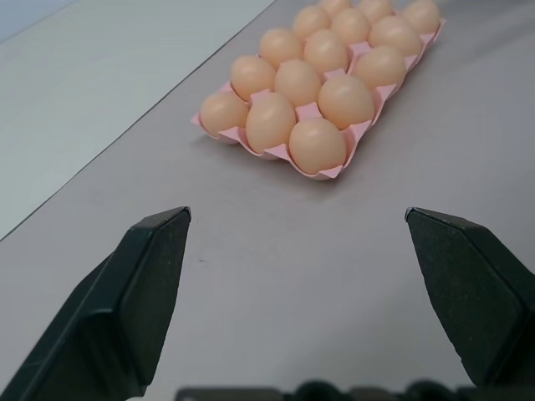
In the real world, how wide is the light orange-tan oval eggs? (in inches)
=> 1.5 in.
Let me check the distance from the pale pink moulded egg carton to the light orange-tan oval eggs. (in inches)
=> 1.2 in.
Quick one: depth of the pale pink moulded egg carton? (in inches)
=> 9.0 in.
